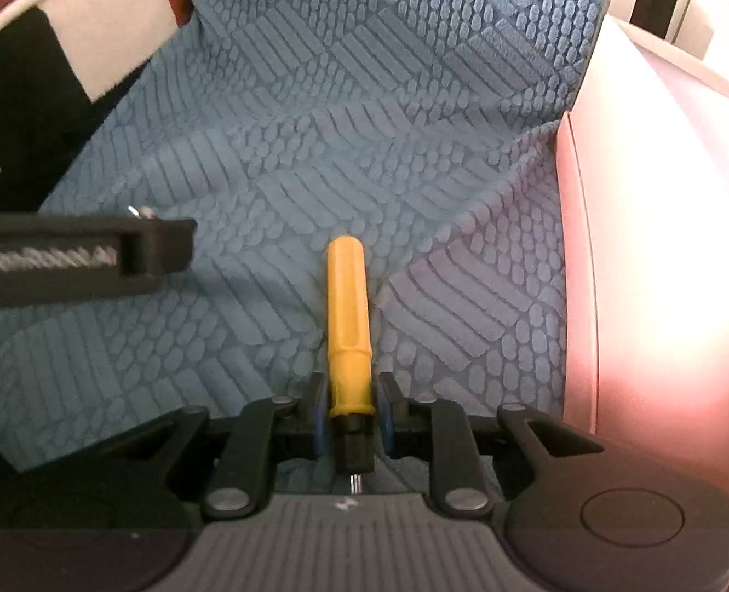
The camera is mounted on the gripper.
(1) Which would the camera see as farther away: the screwdriver at (x=349, y=330) or point (x=172, y=529)?
Solution: screwdriver at (x=349, y=330)
(2) Distance between point (x=577, y=51) and the screwdriver at (x=349, y=330) please
Report lengths in m. Digits only.
Solution: 0.256
(3) camera to point (x=468, y=511) distance pls
Report lengths in m. Digits only.
Solution: 0.055
(4) Do you think point (x=310, y=302) or point (x=577, y=51) is closer to the camera?
Solution: point (x=310, y=302)
(5) Find the distance between point (x=87, y=159) and the camera. Report lengths in m. Digits only.
Solution: 0.237
(6) i need the depth for point (x=225, y=396)
Report lengths in m. Digits only.
Solution: 0.159
(7) If I'm looking through this camera, how far away is point (x=515, y=350) in m? Digits only.
Solution: 0.178
